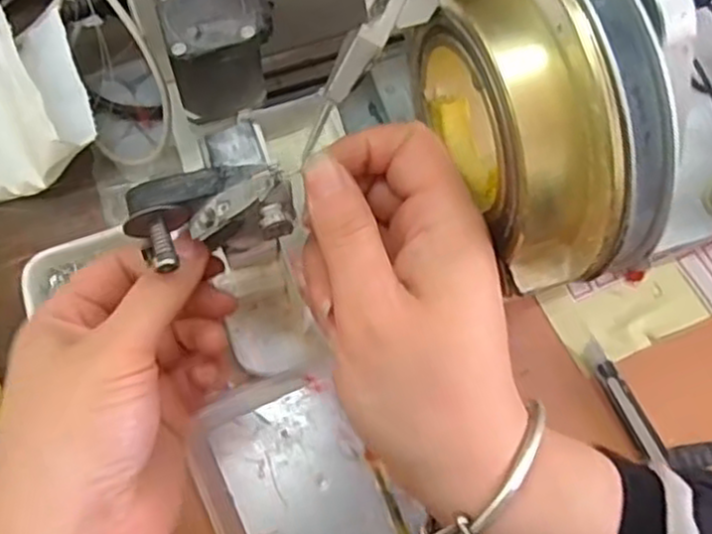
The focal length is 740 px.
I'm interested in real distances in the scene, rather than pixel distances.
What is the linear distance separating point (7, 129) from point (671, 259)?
0.368m

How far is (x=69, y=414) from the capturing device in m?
0.238

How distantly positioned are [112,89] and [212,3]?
13.3cm

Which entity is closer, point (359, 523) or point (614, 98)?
point (614, 98)

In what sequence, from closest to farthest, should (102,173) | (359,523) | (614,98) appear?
1. (614,98)
2. (359,523)
3. (102,173)

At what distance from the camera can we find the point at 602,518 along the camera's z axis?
0.792 feet

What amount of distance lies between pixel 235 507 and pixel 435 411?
0.160m

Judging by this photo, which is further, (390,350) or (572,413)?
(572,413)

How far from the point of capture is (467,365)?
234mm

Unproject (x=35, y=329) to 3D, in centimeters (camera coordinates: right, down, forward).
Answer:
(-11.9, 2.3, 26.4)

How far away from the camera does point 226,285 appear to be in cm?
36.0

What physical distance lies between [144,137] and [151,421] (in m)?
0.215

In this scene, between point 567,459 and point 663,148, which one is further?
point 567,459

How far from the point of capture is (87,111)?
37.4cm

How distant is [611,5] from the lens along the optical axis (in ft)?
0.695

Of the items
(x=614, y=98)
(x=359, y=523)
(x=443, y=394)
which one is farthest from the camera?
(x=359, y=523)

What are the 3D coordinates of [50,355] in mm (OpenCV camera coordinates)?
(-108, 31, 252)

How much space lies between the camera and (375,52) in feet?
0.787

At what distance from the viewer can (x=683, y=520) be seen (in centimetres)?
24.2

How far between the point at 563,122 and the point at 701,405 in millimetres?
218

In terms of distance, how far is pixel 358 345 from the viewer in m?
0.230

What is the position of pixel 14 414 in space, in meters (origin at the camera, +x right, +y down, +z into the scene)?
(-0.116, 0.050, 0.242)

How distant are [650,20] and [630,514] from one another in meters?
0.148
